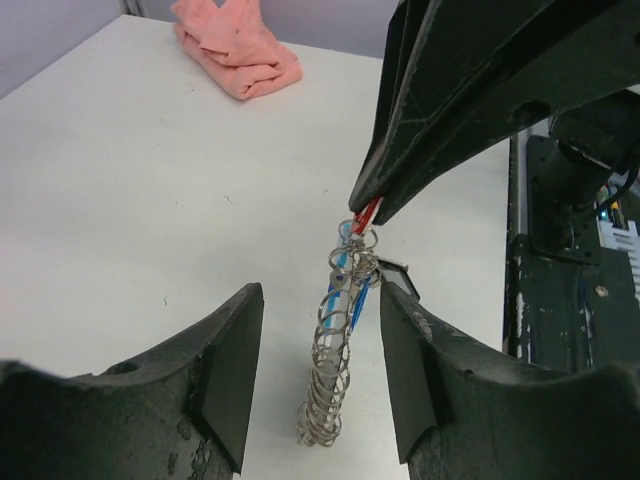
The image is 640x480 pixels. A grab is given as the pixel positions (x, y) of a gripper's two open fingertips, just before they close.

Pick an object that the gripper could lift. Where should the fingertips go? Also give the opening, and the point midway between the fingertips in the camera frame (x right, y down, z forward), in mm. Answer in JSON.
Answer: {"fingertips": [[316, 253], [381, 290]], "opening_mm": 34, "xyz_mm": [10, 14, 176]}

